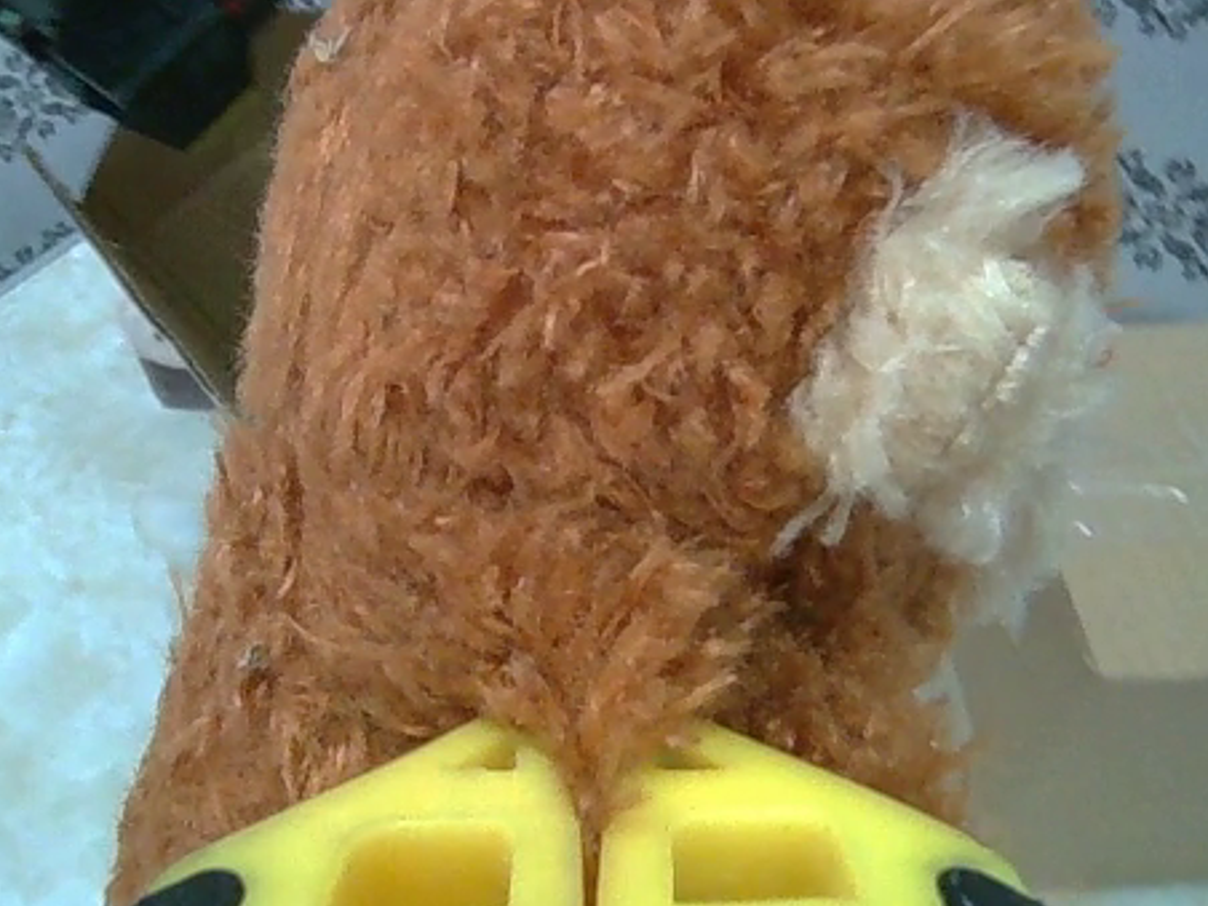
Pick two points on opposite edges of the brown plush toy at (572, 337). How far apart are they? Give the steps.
Real span ≈ 7.9 cm
Edge pixels: (259, 266), (1062, 449)
Apparent span = √((1062 − 259)² + (449 − 266)²) = 824 px
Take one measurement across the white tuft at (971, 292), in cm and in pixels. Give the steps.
Real span ≈ 3.3 cm
Edge pixels: (913, 519), (1011, 139)
Apparent span = √((1011 − 913)² + (519 − 139)²) = 392 px
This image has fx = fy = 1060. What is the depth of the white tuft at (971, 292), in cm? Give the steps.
Depth = focal length × real span ÷ apparent span = 1060 × 3.3 ÷ 392 = 8.9 cm
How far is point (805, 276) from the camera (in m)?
0.08
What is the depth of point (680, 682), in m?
0.08
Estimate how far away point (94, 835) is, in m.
0.43
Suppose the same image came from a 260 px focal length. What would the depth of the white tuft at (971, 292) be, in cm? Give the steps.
Depth = focal length × real span ÷ apparent span = 260 × 3.3 ÷ 392 = 2.2 cm
